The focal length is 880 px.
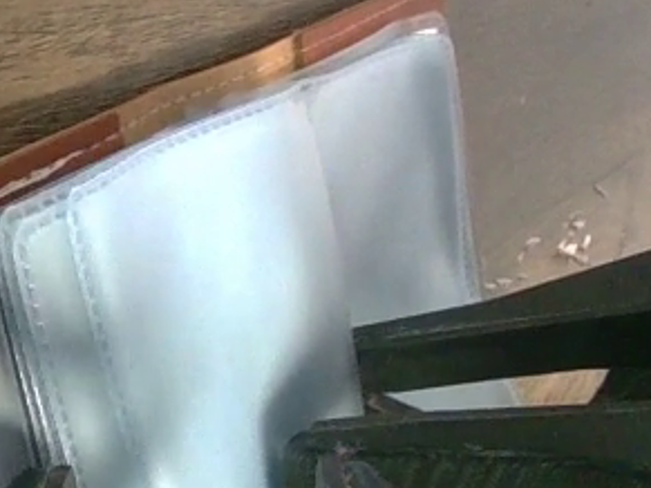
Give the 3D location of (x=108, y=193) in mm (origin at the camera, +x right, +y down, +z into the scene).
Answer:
(-25, -6, 98)

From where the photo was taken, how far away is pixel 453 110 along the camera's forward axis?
0.590 ft

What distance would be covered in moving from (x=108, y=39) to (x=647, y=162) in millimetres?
336

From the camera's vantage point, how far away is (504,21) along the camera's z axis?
24.4 centimetres

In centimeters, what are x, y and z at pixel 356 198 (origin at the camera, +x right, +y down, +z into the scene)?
(0.5, -0.8, 15.4)

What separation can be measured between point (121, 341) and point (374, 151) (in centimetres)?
7.1

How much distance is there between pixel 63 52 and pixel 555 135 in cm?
21.1

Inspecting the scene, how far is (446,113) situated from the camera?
0.582 feet

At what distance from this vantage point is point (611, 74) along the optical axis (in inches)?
13.65

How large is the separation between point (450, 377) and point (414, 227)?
0.110 ft

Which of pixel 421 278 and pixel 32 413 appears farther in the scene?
pixel 421 278

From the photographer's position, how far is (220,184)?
11.5 centimetres

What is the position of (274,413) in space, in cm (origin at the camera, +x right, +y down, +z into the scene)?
(-0.8, 2.4, 12.9)

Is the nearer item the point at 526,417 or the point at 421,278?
the point at 526,417

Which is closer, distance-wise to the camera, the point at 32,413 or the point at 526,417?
the point at 32,413

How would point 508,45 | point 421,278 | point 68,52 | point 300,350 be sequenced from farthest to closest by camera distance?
point 508,45, point 421,278, point 300,350, point 68,52

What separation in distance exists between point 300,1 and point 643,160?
0.28 metres

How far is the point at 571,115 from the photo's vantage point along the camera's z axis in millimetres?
304

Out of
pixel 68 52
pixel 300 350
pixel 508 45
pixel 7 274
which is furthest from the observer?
pixel 508 45

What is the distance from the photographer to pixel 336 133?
14.6 centimetres

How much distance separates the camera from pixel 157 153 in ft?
0.35

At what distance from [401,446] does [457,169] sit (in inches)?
2.99

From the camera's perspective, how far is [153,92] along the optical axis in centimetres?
12.0
